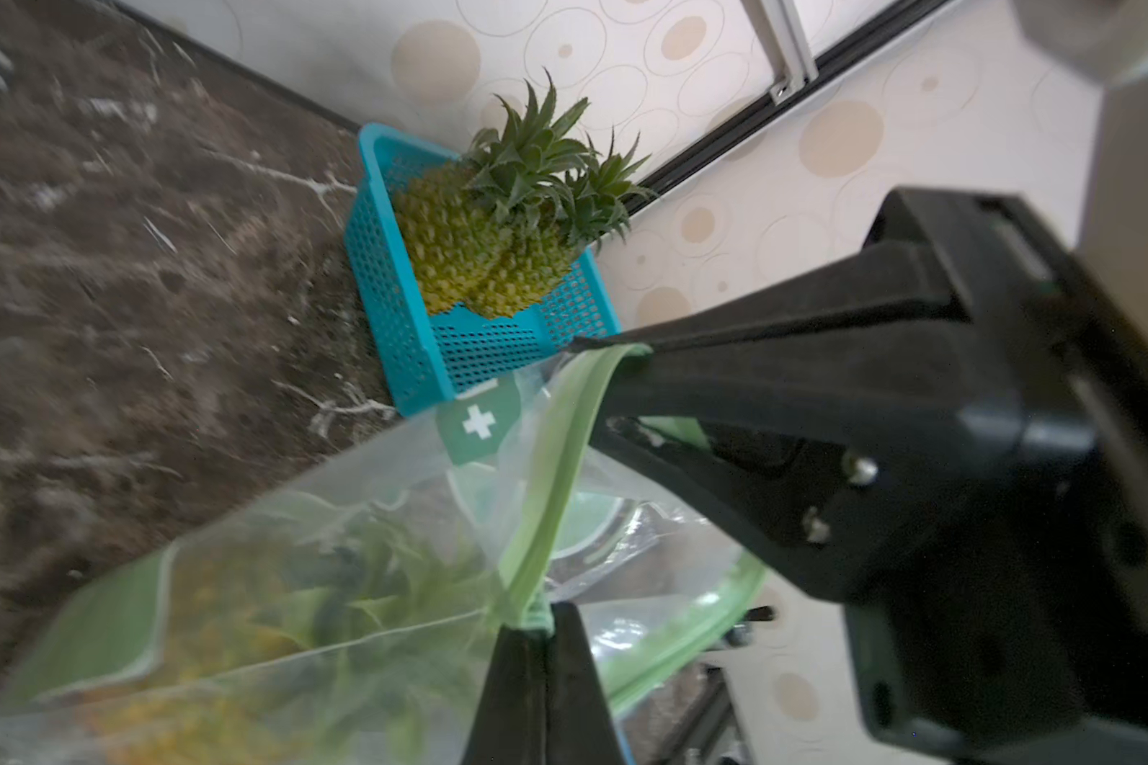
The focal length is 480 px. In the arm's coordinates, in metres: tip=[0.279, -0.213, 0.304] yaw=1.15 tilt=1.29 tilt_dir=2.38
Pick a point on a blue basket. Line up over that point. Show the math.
Blue basket: pixel (422, 376)
Where the gripper would land: (108, 710)
Offset right in the picture ≈ 0.103 m
Offset up in the picture ≈ 0.216 m
Picture right, in the arm's axes = (cos(yaw), sin(yaw)) = (cos(1.15), sin(1.15)) = (0.408, 0.913)
Picture up, in the arm's axes = (-sin(yaw), cos(yaw)) = (-0.913, 0.408)
Move = offset right × picture right + offset up × picture up = 0.103 × (0.408, 0.913) + 0.216 × (-0.913, 0.408) = (-0.155, 0.182) m
New position = tip + move = (0.279, -0.213) + (-0.155, 0.182) = (0.124, -0.031) m
Distance to move = √((-0.155)² + 0.182²) = 0.239 m
Lined up before the move (within 0.02 m)? 0.239 ≥ 0.02, so no
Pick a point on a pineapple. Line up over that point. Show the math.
Pineapple: pixel (460, 204)
Where the gripper would land: (108, 710)
Offset right in the picture ≈ 0.068 m
Offset up in the picture ≈ 0.335 m
Picture right, in the arm's axes = (cos(yaw), sin(yaw)) = (cos(1.15), sin(1.15)) = (0.408, 0.913)
Picture up, in the arm's axes = (-sin(yaw), cos(yaw)) = (-0.913, 0.408)
Move = offset right × picture right + offset up × picture up = 0.068 × (0.408, 0.913) + 0.335 × (-0.913, 0.408) = (-0.278, 0.199) m
New position = tip + move = (0.279, -0.213) + (-0.278, 0.199) = (0.001, -0.014) m
Distance to move = √((-0.278)² + 0.199²) = 0.342 m
Lined up before the move (within 0.02 m)? 0.342 ≥ 0.02, so no
